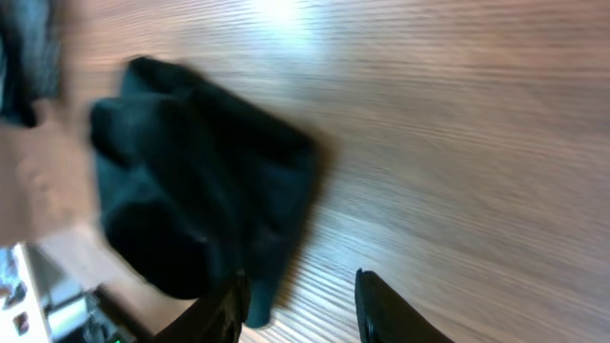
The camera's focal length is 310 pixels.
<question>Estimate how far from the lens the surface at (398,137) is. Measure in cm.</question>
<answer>Around 15.6 cm.</answer>
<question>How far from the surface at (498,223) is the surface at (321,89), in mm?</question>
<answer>Around 111 mm.</answer>
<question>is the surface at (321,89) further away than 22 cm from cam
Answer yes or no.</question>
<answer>No.</answer>
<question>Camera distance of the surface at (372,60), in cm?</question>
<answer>Around 15.5 cm.</answer>
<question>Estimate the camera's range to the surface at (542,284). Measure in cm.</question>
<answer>Around 13.3 cm.</answer>
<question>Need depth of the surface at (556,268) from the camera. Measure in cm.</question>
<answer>Around 12.9 cm.</answer>
